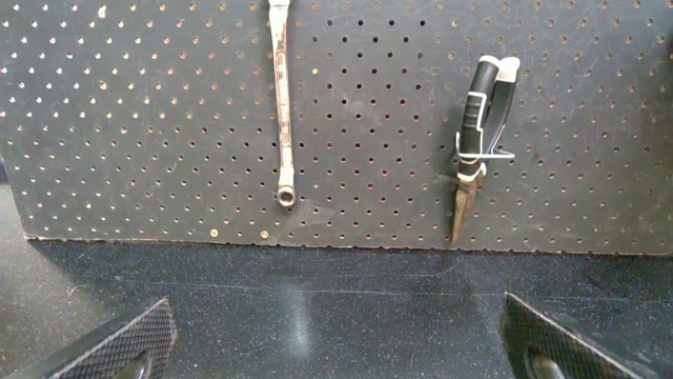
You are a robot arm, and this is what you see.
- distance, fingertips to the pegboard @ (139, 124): 31 cm
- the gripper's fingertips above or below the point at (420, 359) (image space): above
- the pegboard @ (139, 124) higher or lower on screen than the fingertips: higher
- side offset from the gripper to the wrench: 6 cm to the left
